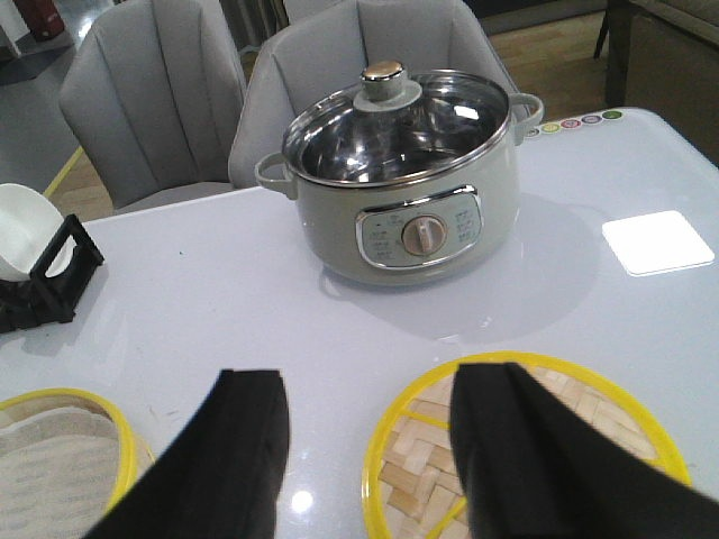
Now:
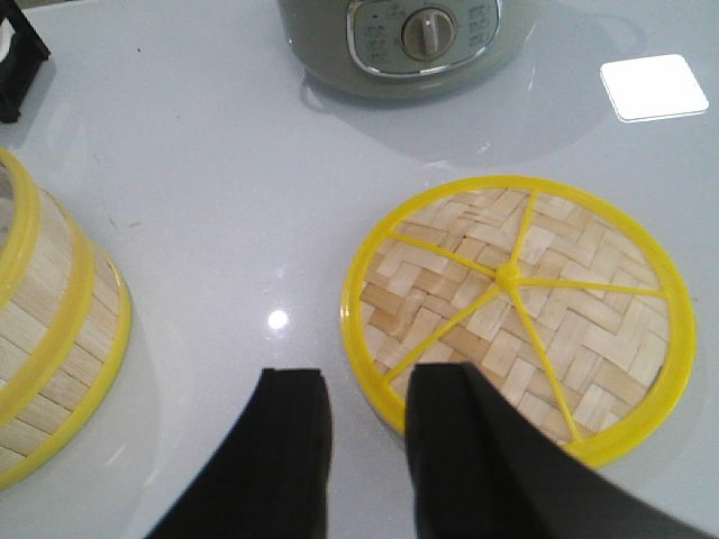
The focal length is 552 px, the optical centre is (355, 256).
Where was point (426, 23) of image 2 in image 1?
[420, 227]
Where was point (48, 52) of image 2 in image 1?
[103, 258]
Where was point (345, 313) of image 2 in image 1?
[366, 494]
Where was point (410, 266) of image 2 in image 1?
[424, 443]
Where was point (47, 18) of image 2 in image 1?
[104, 229]
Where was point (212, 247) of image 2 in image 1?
hidden
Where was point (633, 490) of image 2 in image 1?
out of view
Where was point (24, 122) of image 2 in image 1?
[78, 321]
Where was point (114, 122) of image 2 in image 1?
[156, 318]
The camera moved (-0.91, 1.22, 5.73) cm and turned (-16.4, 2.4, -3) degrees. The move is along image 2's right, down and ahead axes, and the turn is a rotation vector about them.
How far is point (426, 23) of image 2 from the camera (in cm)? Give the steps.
Match in image 1: (420, 227)
Lens distortion: small
Corrected for the turn = (420, 227) rotated by (16.4, -2.4, 3) degrees = (405, 65)
Parallax in y = 65 - 23 = 42 px
Pixels from centre = 65 - 256 = -191 px
Depth = (focal length * move down - pixels from centre * move ahead) / parallax = (552 * 1.22 - (-191) * 5.73) / 42 = (673.44 - (-1094.43)) / 42 = 1767.87 / 42 = 42.1 cm
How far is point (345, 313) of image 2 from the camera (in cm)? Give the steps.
Match in image 1: (366, 494)
Lens distortion: small
Corrected for the turn = (366, 494) rotated by (16.4, -2.4, 3) degrees = (335, 323)
Parallax in x = 335 - 345 = -10 px
Pixels from centre = 335 - 355 = -20 px
Depth = (focal length * move right - pixels from centre * move ahead) / parallax = (552 * (-0.91) - (-20) * 5.73) / (-10) = (-502.32 - (-114.6)) / (-10) = -387.72 / (-10) = 38.8 cm
